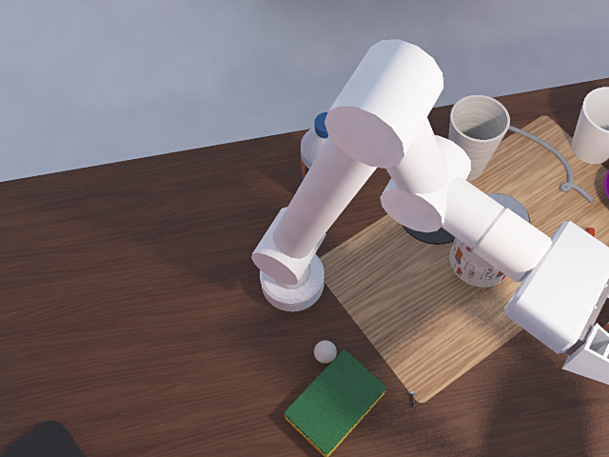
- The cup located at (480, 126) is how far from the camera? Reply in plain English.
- 92.2 centimeters.
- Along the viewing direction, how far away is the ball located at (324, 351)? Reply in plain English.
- Looks like 80.7 centimeters.
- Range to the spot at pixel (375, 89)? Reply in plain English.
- Estimated at 45.3 centimeters.
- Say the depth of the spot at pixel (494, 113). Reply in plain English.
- The camera is 89.0 centimeters from the spot at pixel (494, 113).
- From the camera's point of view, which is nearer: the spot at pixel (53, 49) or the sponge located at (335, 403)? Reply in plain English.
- Pretty sure it's the sponge located at (335, 403).
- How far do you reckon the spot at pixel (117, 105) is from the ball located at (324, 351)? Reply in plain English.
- They're about 149.2 centimeters apart.
